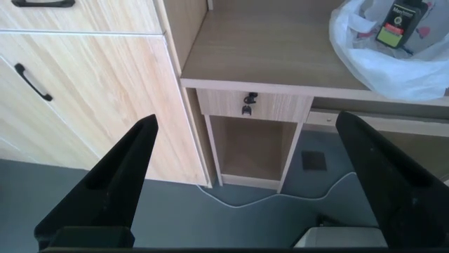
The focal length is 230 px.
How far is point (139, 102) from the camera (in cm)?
64.0
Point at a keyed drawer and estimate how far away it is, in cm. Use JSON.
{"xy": [278, 107], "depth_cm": 60.6}
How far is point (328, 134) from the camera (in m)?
1.27
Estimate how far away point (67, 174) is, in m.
1.22
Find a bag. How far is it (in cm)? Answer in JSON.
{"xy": [404, 73], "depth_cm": 45.0}
